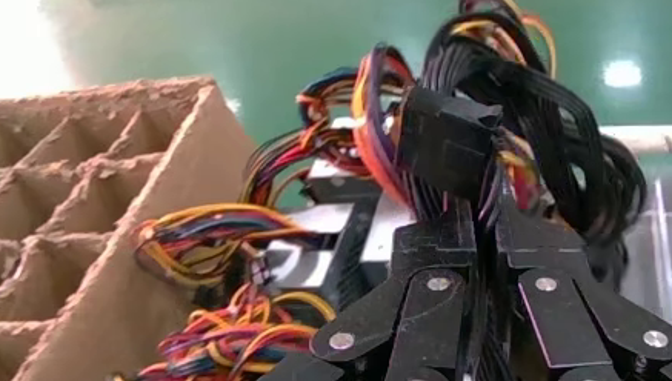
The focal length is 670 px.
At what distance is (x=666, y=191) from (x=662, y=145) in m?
0.049

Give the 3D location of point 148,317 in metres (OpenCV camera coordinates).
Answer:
(-0.134, 0.092, 0.511)

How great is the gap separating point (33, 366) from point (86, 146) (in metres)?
0.326

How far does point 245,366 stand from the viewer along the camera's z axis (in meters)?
0.365

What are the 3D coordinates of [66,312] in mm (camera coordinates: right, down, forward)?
(-173, 80, 467)

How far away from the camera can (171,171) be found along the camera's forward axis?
1.906ft

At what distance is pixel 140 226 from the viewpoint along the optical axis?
0.523m

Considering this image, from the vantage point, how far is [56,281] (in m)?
0.566

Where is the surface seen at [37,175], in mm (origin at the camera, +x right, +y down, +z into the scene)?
(-268, -13, 654)

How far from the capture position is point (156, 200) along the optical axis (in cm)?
55.9

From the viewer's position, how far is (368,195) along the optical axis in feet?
1.856

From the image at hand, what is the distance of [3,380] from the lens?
510 mm

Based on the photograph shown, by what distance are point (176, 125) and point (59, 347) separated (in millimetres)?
290

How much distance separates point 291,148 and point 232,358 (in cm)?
22.6

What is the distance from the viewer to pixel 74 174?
645 millimetres

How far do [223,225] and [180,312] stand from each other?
0.101 metres

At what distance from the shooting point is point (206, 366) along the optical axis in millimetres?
365
